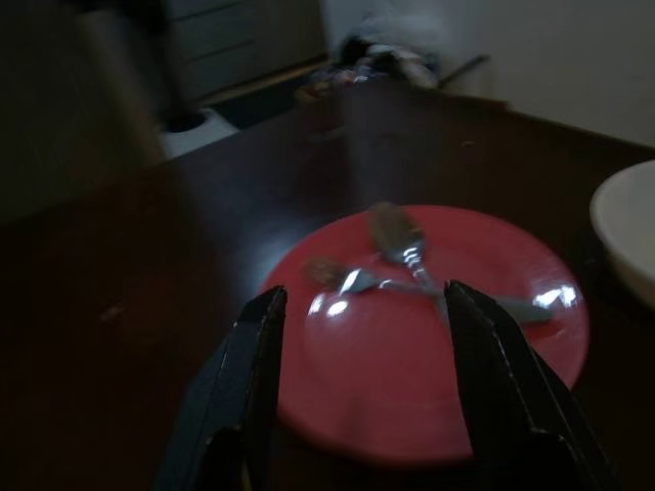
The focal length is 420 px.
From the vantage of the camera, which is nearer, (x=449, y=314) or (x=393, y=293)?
(x=449, y=314)

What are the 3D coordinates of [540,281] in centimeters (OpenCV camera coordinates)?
(13.4, 2.4, 26.4)

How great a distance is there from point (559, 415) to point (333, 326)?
8.28 inches

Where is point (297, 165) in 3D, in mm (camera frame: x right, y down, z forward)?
(-40, -94, 499)

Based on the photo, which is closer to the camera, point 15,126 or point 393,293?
point 393,293

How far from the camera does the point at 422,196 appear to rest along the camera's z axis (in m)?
0.406

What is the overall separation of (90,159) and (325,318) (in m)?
0.867

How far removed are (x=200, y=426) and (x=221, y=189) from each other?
1.412ft

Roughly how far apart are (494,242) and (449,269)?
38 mm

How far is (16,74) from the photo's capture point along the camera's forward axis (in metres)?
0.843

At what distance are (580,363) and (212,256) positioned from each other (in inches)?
11.24

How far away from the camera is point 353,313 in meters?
0.281

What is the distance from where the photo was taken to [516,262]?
284 mm

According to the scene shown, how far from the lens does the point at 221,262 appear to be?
14.13 inches

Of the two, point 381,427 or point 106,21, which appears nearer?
point 381,427

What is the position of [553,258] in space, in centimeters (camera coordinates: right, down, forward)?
(14.6, 1.0, 27.2)

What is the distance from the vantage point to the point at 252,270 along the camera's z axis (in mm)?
341

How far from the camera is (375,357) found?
251 millimetres

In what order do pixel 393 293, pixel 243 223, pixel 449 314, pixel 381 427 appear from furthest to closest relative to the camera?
1. pixel 243 223
2. pixel 393 293
3. pixel 381 427
4. pixel 449 314

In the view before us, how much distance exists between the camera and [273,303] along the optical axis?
9.7 centimetres

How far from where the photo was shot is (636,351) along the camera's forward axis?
23.4cm

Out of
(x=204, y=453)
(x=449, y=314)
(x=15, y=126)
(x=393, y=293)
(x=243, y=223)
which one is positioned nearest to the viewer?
(x=204, y=453)

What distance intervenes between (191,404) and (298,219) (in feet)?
1.110
